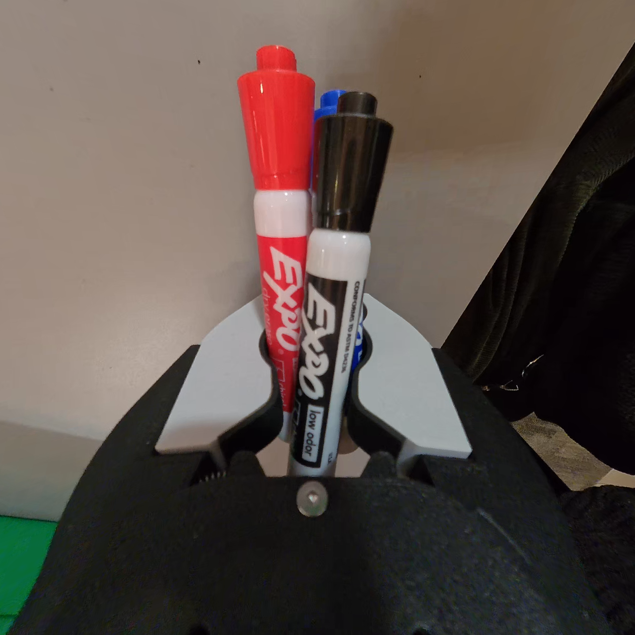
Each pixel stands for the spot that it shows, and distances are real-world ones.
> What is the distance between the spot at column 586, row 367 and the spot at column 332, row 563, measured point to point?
About 10.6 inches apart.
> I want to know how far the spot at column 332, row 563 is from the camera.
Maybe 1.7 inches.
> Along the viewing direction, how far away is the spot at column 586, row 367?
Close to 8.3 inches.
